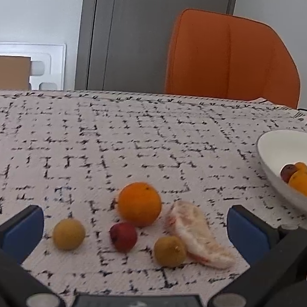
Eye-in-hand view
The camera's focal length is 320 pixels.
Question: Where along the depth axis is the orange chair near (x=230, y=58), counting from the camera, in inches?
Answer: about 35.7 in

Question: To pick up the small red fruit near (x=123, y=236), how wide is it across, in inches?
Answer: about 1.0 in

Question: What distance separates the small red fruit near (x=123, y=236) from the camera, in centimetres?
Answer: about 25.2 cm

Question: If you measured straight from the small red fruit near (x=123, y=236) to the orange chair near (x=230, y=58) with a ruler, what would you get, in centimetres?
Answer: about 78.0 cm

